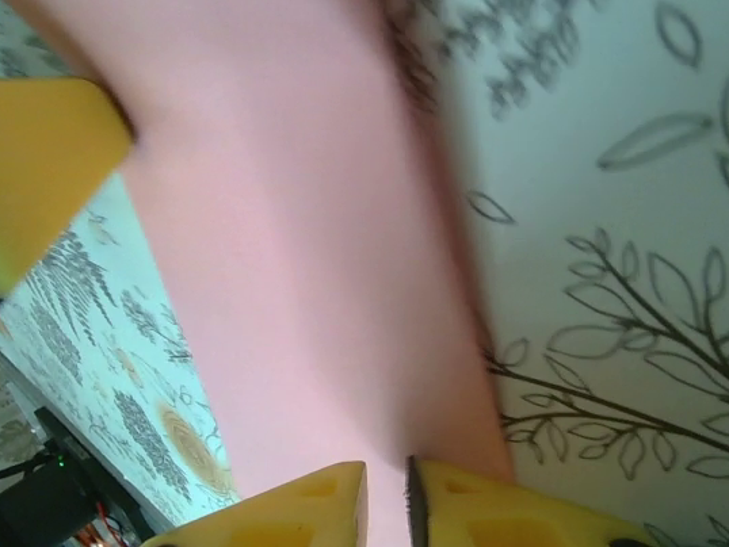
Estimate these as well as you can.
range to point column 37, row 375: 425 mm
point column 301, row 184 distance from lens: 80 mm
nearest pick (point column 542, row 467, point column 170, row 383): point column 542, row 467
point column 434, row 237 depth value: 66 mm
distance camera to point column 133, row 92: 102 mm
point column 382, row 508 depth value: 110 mm
